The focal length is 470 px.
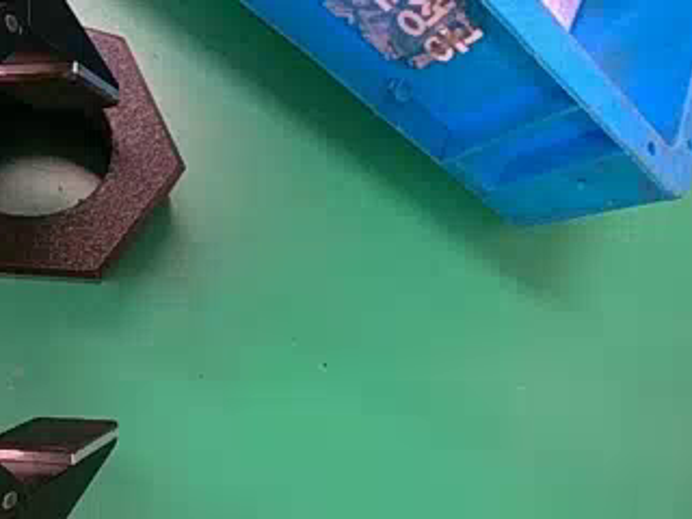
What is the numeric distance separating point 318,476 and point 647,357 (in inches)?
11.27

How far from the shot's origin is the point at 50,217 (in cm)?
14.4

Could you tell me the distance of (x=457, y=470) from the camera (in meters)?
0.28

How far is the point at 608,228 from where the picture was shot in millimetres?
358

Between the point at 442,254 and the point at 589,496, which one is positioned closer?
the point at 442,254

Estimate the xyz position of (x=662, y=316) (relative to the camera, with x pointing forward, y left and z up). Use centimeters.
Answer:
(38.1, -25.8, -4.7)

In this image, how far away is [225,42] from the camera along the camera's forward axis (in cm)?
23.2

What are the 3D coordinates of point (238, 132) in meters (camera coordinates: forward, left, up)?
(0.230, 0.053, 0.063)

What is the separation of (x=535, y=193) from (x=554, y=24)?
100 mm

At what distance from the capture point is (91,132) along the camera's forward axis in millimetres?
197

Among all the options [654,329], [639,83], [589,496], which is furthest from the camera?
[654,329]

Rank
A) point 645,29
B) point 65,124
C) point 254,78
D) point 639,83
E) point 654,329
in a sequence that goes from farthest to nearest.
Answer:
point 654,329 → point 645,29 → point 639,83 → point 254,78 → point 65,124

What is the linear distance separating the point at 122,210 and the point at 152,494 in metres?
0.13

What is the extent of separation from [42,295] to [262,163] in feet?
0.37

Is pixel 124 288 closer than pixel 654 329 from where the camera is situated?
Yes

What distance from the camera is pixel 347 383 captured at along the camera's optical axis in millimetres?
246

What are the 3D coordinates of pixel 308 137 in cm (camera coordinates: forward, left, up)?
(24.8, 2.0, 6.5)

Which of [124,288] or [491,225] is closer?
[124,288]

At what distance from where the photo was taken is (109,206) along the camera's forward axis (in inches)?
5.98

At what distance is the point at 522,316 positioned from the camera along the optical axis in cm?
30.9

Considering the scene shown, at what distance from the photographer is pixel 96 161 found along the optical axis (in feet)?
0.65

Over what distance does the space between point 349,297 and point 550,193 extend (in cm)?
12.5

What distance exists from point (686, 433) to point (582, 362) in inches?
5.58
